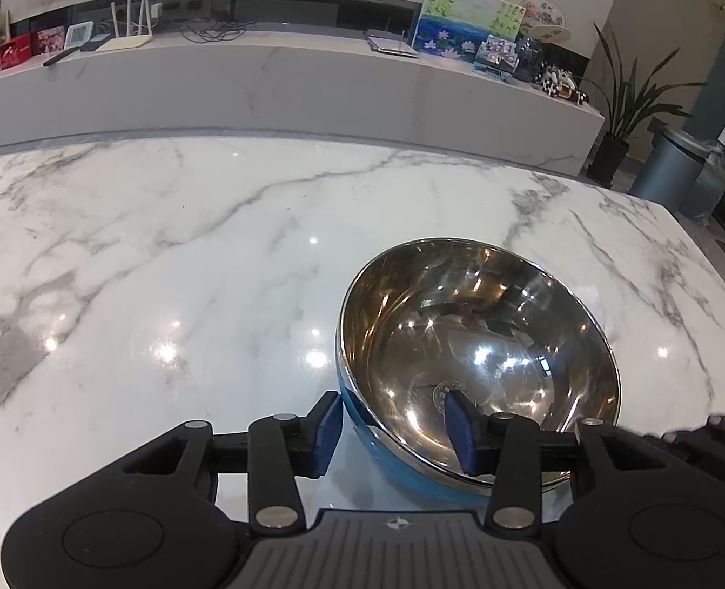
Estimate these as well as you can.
which farther the white marble tabletop at x=172, y=280 vs the spot at x=643, y=138	The spot at x=643, y=138.
range offset the spot at x=165, y=306 behind the blue outer shell at x=477, y=355	6.3 cm.
dist the blue outer shell at x=477, y=355 to the white marble tabletop at x=172, y=280	19.5 cm.
distance from the spot at x=260, y=37 to the spot at x=358, y=207	116.8 cm.
